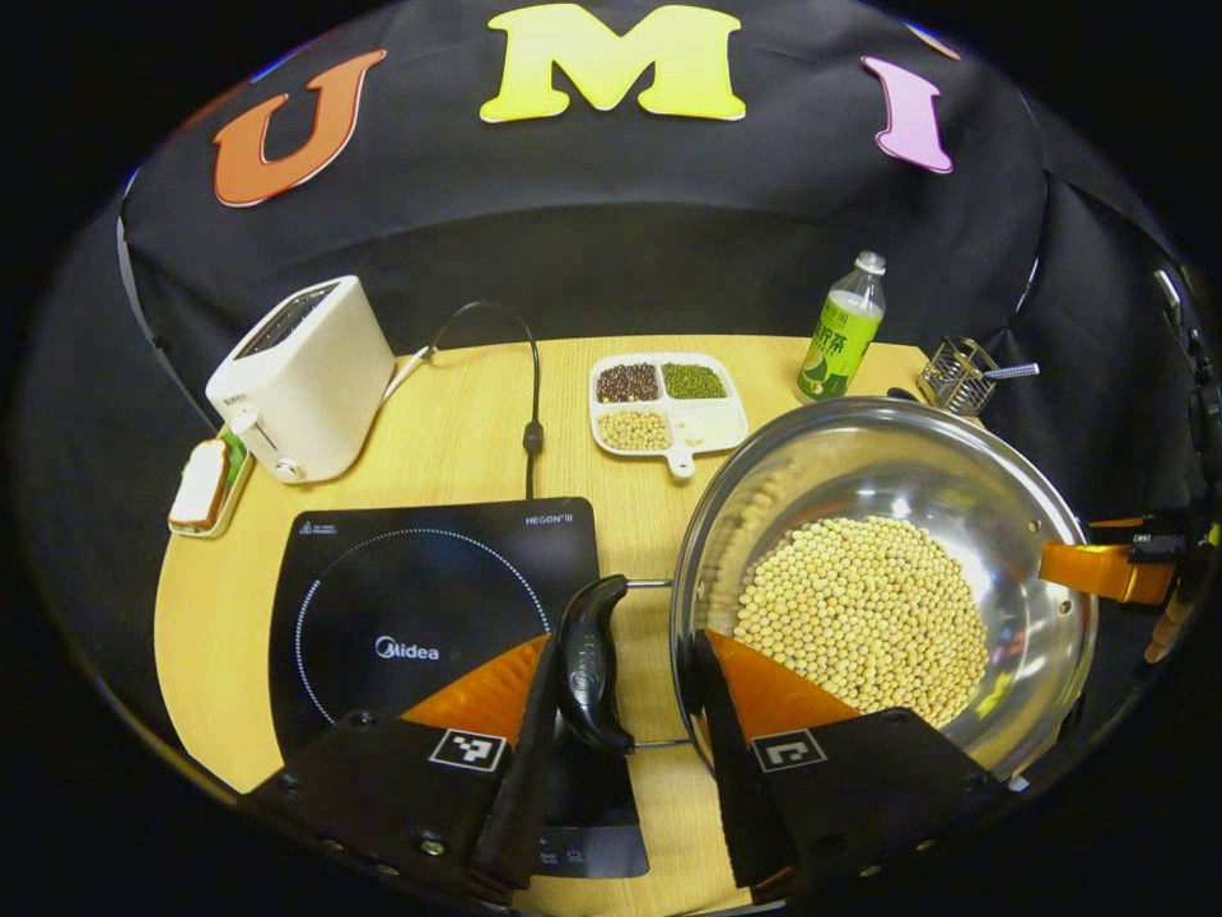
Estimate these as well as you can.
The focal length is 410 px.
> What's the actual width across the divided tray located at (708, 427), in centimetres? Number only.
14.8
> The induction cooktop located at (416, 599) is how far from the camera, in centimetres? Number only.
21.7
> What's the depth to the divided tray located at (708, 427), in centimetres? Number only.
37.1
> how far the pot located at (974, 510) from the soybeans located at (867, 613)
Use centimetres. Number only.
11.8
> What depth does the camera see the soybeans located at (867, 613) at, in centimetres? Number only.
19.4
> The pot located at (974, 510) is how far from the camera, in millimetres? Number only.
209
